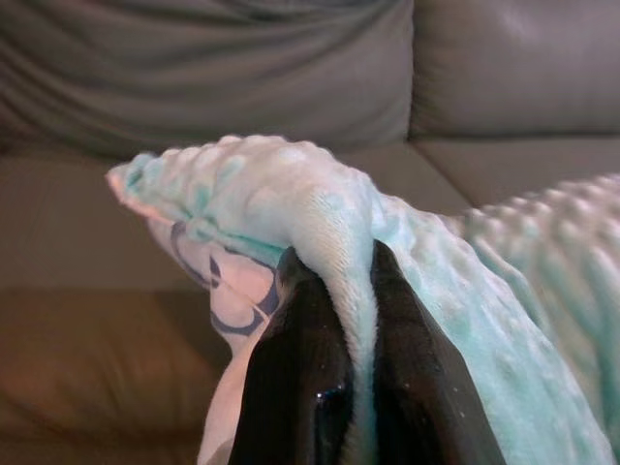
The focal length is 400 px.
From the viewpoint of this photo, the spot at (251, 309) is 0.143 m away.
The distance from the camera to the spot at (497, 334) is 0.111 m.
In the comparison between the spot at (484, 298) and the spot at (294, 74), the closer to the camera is the spot at (484, 298).
